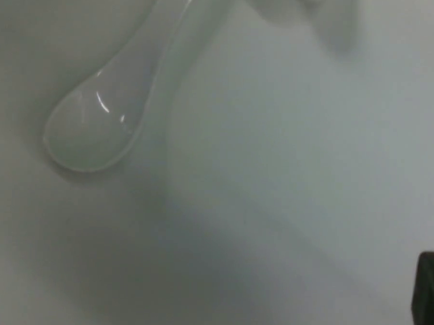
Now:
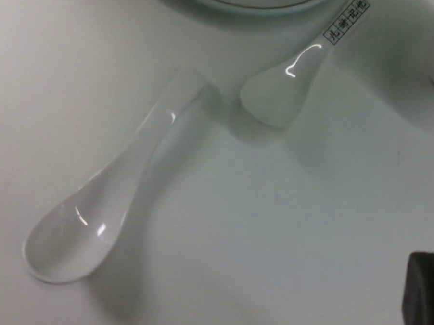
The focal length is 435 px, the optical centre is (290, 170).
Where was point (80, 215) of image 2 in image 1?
[101, 101]
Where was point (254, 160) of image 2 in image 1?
[282, 44]
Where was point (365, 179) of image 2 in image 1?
[405, 64]
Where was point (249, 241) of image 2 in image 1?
[278, 132]
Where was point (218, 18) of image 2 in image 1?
out of view
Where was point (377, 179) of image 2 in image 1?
[418, 64]
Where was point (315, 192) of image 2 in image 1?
[349, 78]
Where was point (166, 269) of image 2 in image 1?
[193, 160]
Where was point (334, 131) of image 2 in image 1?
[371, 8]
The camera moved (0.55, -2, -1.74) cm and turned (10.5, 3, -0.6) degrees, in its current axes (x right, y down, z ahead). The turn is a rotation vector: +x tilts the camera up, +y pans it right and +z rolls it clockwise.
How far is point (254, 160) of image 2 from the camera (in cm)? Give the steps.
Match in image 1: (282, 44)
Lens distortion: small
With the camera's turn undone = (282, 44) rotated by (-10.5, -3, 0.6) degrees = (261, 127)
Shift in y = 127 − 160 = -33 px
Pixels from centre = 127 − 170 = -43 px
Depth = (focal length × move down − pixels from centre × move ahead) / shift = (435 × (-2) − (-43) × (-1.74)) / (-33) = (-870 − 74.82) / (-33) = -944.82 / (-33) = 28.6 cm
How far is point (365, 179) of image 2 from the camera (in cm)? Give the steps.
Match in image 1: (405, 64)
Lens distortion: small
With the camera's turn undone = (405, 64) rotated by (-10.5, -3, 0.6) degrees = (379, 148)
Shift in y = 148 − 179 = -31 px
Pixels from centre = 148 − 170 = -22 px
Depth = (focal length × move down − pixels from centre × move ahead) / shift = (435 × (-2) − (-22) × (-1.74)) / (-31) = (-870 − 38.28) / (-31) = -908.28 / (-31) = 29.3 cm
